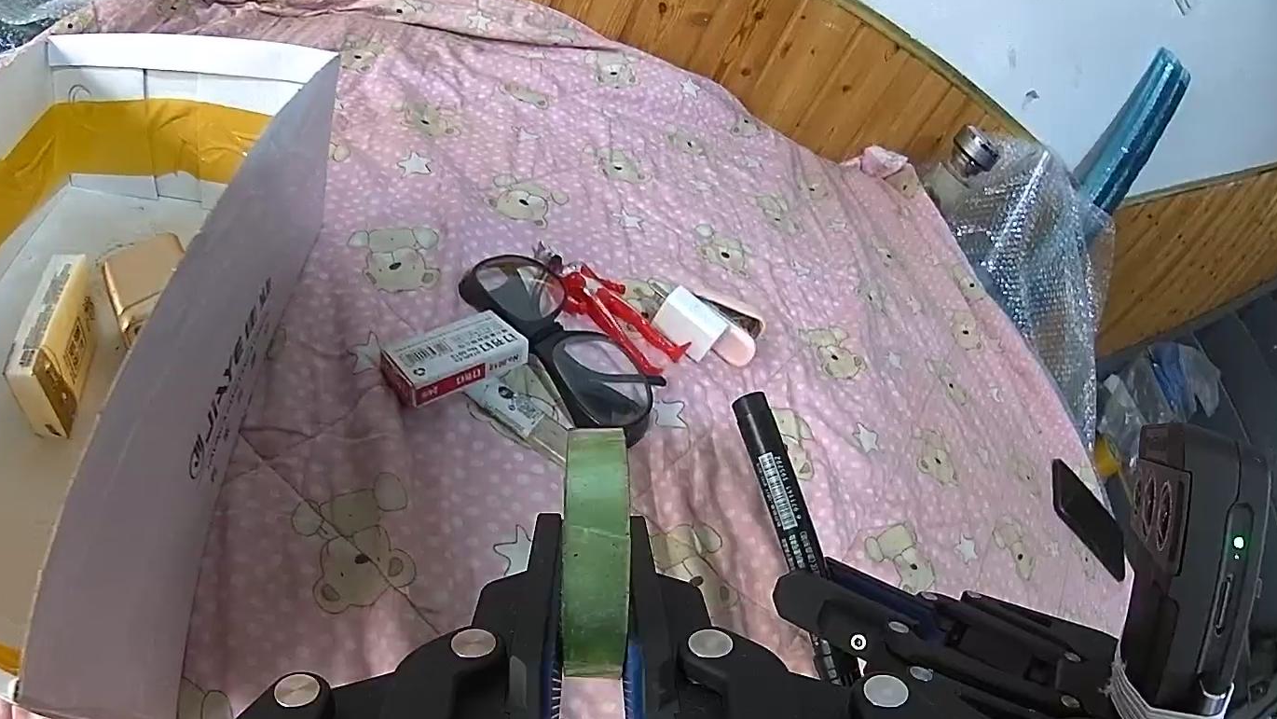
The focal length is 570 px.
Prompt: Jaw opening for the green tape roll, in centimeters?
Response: 1.0 cm.

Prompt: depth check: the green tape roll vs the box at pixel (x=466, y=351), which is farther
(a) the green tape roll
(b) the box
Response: b

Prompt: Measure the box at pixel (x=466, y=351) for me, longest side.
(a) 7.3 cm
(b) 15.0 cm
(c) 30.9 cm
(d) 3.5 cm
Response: a

